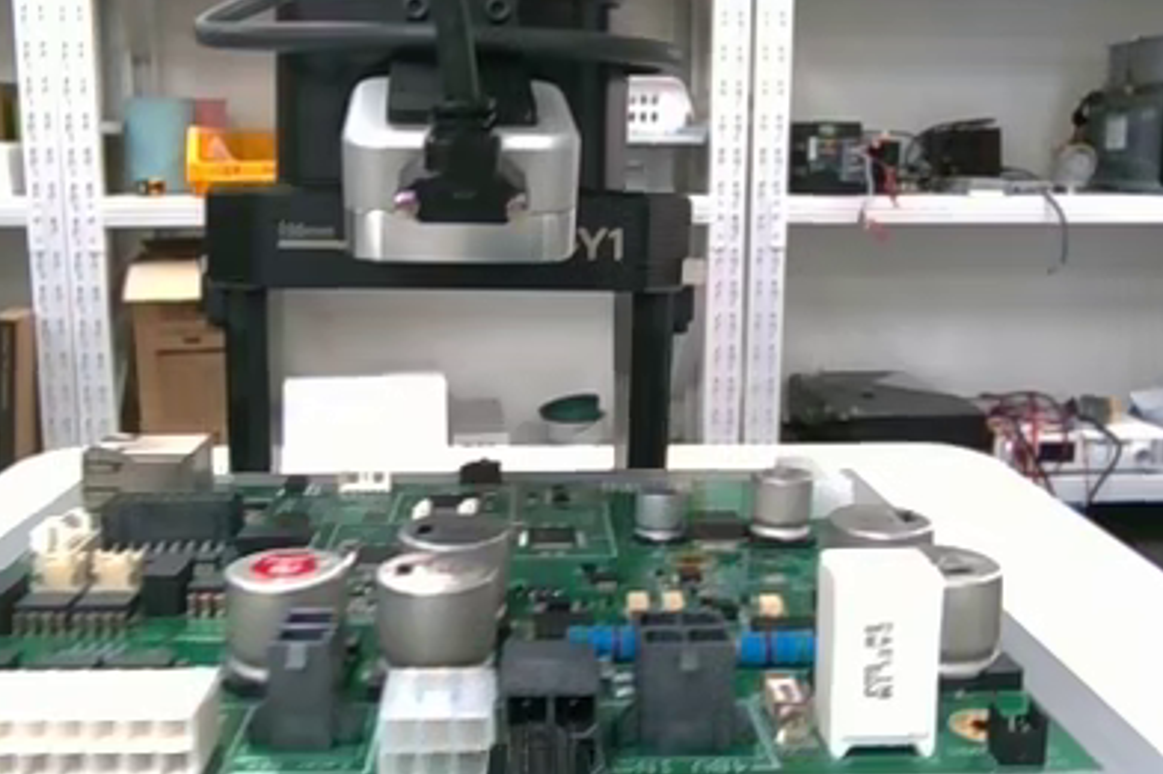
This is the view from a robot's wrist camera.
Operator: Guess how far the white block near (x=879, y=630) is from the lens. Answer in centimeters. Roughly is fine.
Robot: Roughly 17 cm.
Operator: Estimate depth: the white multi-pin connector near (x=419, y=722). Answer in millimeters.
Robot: Roughly 149 mm.
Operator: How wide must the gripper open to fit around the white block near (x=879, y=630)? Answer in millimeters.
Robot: Roughly 17 mm.
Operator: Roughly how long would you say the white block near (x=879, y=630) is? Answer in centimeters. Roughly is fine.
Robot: Roughly 3 cm.
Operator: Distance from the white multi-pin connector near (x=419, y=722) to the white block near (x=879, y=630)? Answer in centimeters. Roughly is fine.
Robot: Roughly 7 cm.
